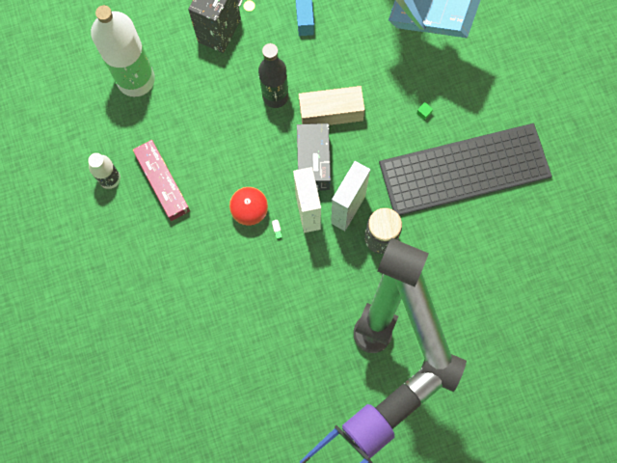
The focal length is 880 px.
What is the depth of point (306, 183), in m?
1.76
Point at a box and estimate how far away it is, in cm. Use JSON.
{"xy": [214, 21], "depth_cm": 187.8}
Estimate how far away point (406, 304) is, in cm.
147.1
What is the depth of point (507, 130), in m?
1.95
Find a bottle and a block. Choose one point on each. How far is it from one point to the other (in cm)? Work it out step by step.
Bottle: at (273, 78), depth ≈ 184.3 cm
Block: at (332, 106), depth ≈ 191.9 cm
Gap in the image plane ≈ 13.4 cm
Depth gap = 191.9 - 184.3 = 7.6 cm
Distance = √(gap in the image plane² + depth gap²) = √(13.4² + 7.6²) = 15.4 cm
